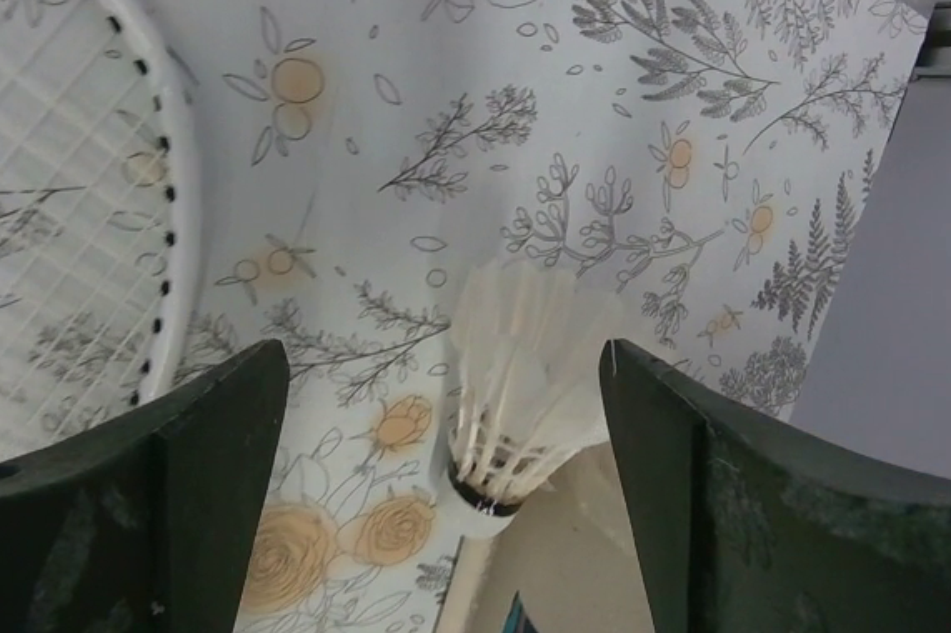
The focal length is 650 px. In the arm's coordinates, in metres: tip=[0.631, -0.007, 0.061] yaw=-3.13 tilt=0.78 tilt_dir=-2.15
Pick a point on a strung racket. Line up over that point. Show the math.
Strung racket: pixel (52, 175)
Going straight down, the gripper lands at: (363, 304)
Offset right in the image ≈ -0.073 m
Offset up in the image ≈ 0.042 m
Image right, in the arm's axes = (cos(yaw), sin(yaw)) = (cos(-3.13), sin(-3.13)) = (-1.000, -0.012)
Image up, in the arm's axes = (-sin(yaw), cos(yaw)) = (0.012, -1.000)
Move = offset right × image right + offset up × image up = -0.073 × (-1.000, -0.012) + 0.042 × (0.012, -1.000) = (0.074, -0.041) m
Goal = tip + move = (0.631, -0.007) + (0.074, -0.041) = (0.705, -0.048) m
Length of the move = √(0.074² + (-0.041)²) = 0.085 m
Lined up before moving (within 0.02 m)? 0.085 ≥ 0.02, so no
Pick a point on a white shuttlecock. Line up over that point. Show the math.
White shuttlecock: pixel (530, 333)
Going straight down, the gripper lands at: (363, 304)
Offset right in the image ≈ 0.044 m
Offset up in the image ≈ -0.010 m
Image right, in the arm's axes = (cos(yaw), sin(yaw)) = (cos(-3.13), sin(-3.13)) = (-1.000, -0.012)
Image up, in the arm's axes = (-sin(yaw), cos(yaw)) = (0.012, -1.000)
Move = offset right × image right + offset up × image up = 0.044 × (-1.000, -0.012) + (-0.010) × (0.012, -1.000) = (-0.044, 0.009) m
Goal = tip + move = (0.631, -0.007) + (-0.044, 0.009) = (0.587, 0.002) m
Length of the move = √((-0.044)² + 0.009²) = 0.045 m
Lined up before moving (within 0.02 m)? 0.045 ≥ 0.02, so no
